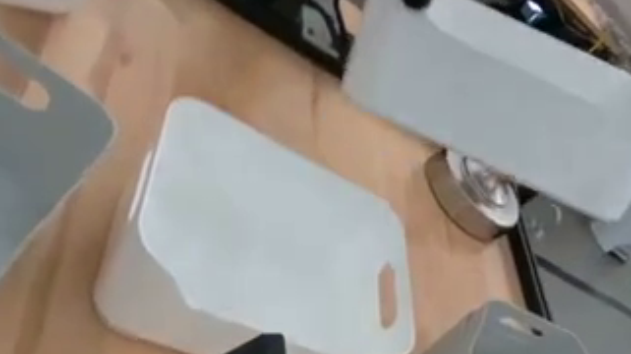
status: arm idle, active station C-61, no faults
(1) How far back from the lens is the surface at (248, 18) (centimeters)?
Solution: About 69.2 centimeters.
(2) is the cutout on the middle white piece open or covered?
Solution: open, wood shows through
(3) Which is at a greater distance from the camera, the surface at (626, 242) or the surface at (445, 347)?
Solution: The surface at (626, 242).
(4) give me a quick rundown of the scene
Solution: A tilted, slightly blurry view of a light wood-look tabletop with several white and grey plastic pieces on or above it. A round shiny metal item sits near the right side, with dark items along the top. Part of a grey surface shows past the table edge at the right.
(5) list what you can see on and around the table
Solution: White and grey plastic pieces, some with handle cutouts, a round metallic object, and some dark items near the top edge, on a wood-look surface.
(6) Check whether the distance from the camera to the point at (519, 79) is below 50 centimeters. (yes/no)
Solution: Yes.
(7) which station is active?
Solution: C-61
